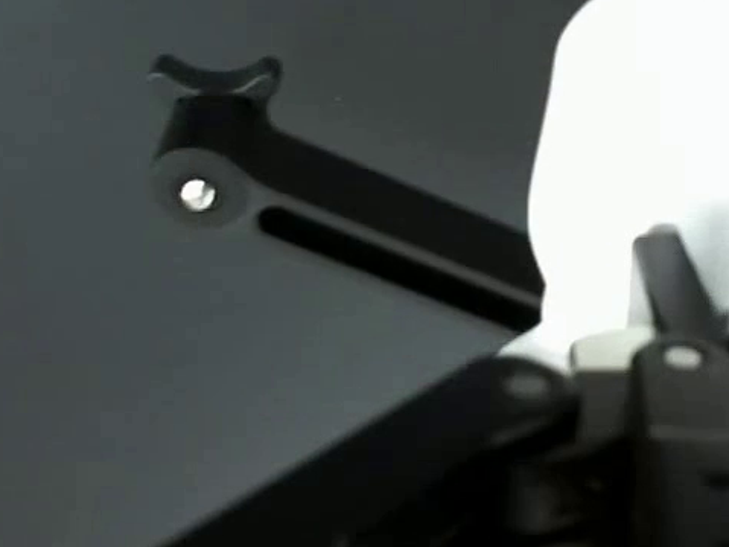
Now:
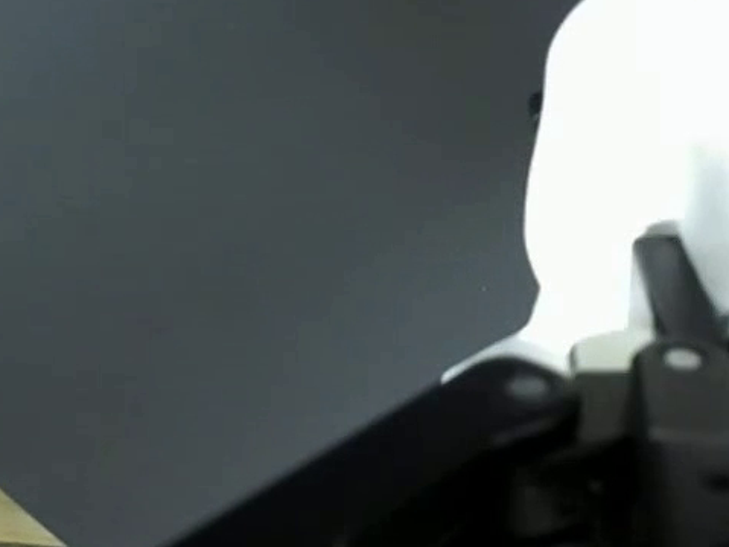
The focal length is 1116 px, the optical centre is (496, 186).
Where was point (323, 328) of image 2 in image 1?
[99, 286]
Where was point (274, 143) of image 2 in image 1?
[55, 96]
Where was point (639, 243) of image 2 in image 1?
moved
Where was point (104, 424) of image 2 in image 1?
out of view
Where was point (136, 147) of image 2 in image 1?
out of view
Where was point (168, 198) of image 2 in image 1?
out of view
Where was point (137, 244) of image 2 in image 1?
out of view
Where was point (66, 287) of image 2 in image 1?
out of view
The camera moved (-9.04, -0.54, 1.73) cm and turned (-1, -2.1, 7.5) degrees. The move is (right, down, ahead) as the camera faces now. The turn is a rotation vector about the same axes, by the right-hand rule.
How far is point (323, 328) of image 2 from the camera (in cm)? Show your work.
Match in image 1: (99, 286)
Lens distortion: small
With the camera's turn undone = (99, 286) rotated by (1, 2.1, -7.5) degrees = (160, 313)
Disparity in x = 160 − 323 = -163 px
Pixels from centre = 160 − 496 = -336 px
Depth = (focal length × move right − pixels from centre × move ahead) ÷ disparity = (1116 × (-9.04) − (-336) × 1.73) ÷ (-163) = (-10088.64 − (-581.28)) ÷ (-163) = -9507.36 ÷ (-163) = 58.3 cm
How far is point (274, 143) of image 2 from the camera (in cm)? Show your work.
Match in image 1: (55, 96)
Lens distortion: small
With the camera's turn undone = (55, 96) rotated by (1, 2.1, -7.5) degrees = (92, 133)
Disparity in x = 92 − 274 = -182 px
Pixels from centre = 92 − 496 = -404 px
Depth = (focal length × move right − pixels from centre × move ahead) ÷ disparity = (1116 × (-9.04) − (-404) × 1.73) ÷ (-182) = (-10088.64 − (-698.92)) ÷ (-182) = -9389.72 ÷ (-182) = 51.6 cm
